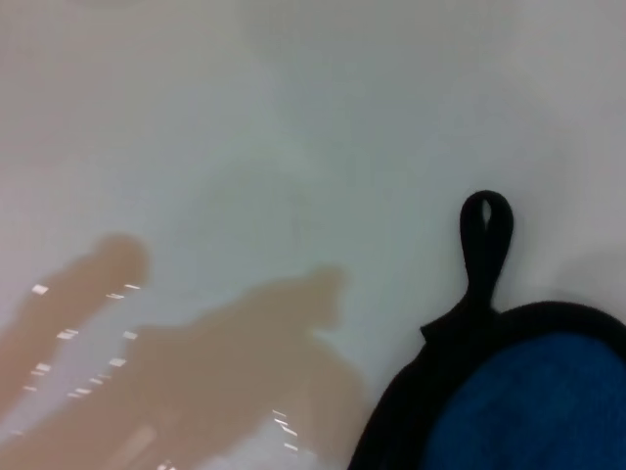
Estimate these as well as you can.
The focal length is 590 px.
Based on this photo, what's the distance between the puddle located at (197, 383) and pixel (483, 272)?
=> Close to 9.4 centimeters.
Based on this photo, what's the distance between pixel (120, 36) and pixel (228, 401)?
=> Close to 13.6 centimeters.
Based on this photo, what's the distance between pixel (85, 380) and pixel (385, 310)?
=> Close to 9.6 centimeters.
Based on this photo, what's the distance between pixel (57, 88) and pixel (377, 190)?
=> Close to 12.1 centimeters.
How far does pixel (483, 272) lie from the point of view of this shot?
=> Maybe 18.3 centimeters.
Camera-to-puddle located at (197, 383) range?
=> The puddle located at (197, 383) sits about 18.3 centimeters away.
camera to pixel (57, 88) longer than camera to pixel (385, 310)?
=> Yes.
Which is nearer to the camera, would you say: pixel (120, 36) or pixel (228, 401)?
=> Pixel (228, 401) is the nearer one.
